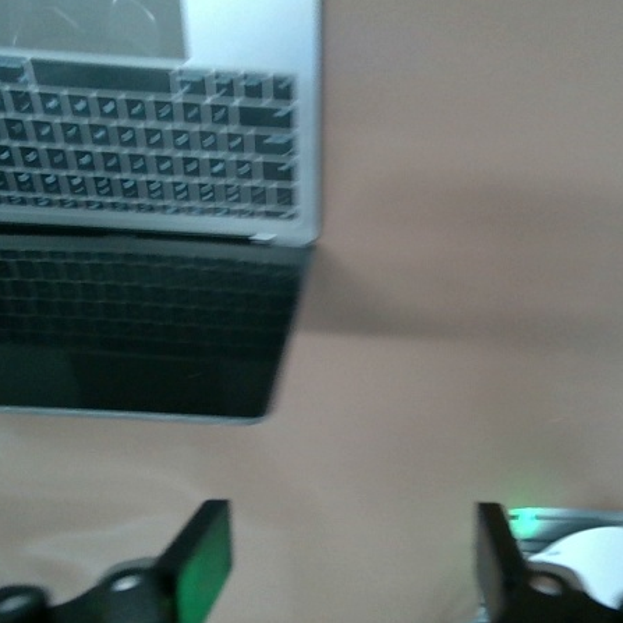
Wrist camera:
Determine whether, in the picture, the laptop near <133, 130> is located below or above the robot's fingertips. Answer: above
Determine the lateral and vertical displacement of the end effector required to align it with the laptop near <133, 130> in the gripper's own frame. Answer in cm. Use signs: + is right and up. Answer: (-16.9, 17.2)
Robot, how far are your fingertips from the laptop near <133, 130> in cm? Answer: 33.7
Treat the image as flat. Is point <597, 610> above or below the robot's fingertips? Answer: below
